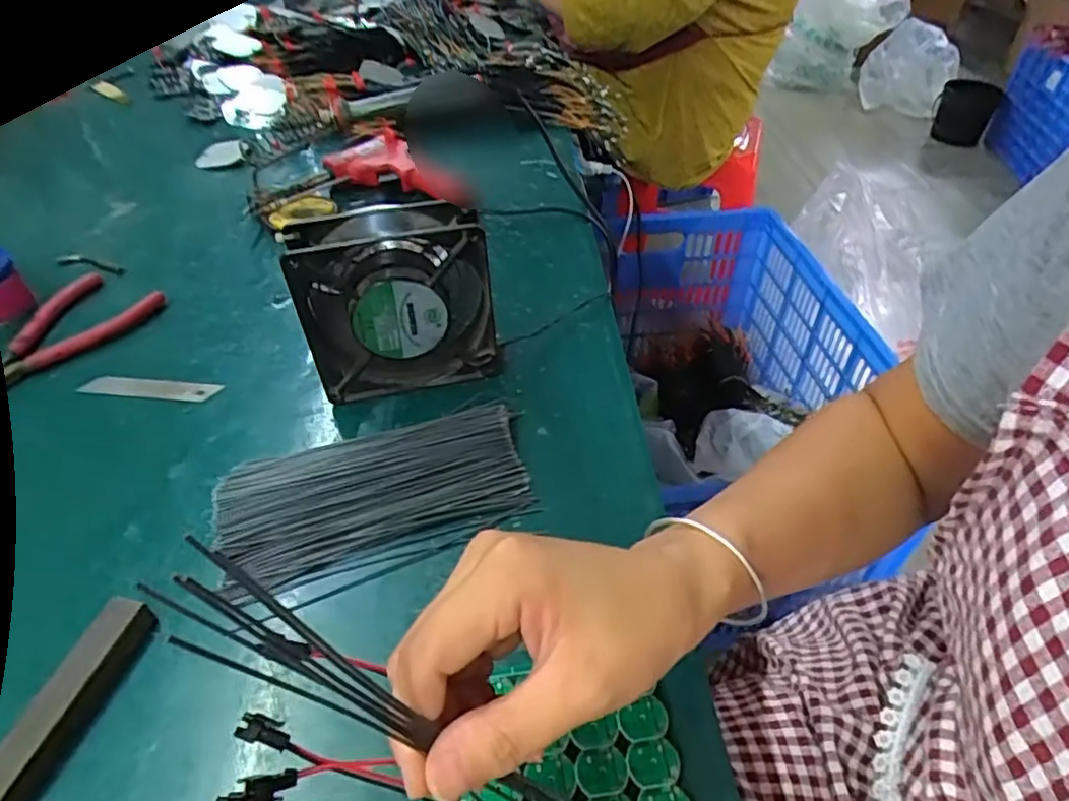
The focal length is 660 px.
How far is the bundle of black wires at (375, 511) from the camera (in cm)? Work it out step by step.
Opposite edges: (212, 543), (525, 464)
Physical size ≈ 19.1 cm
Apparent size = √((525 − 212)² + (543 − 464)²) = 323 px
Depth = focal length × physical size ÷ apparent size = 660 × 19.1 ÷ 323 = 39.0 cm
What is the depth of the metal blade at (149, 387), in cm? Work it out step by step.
Opposite edges: (86, 383), (216, 394)
Physical size ≈ 9.3 cm
Apparent size = √((216 − 86)² + (394 − 383)²) = 130 px
Depth = focal length × physical size ÷ apparent size = 660 × 9.3 ÷ 130 = 47.2 cm
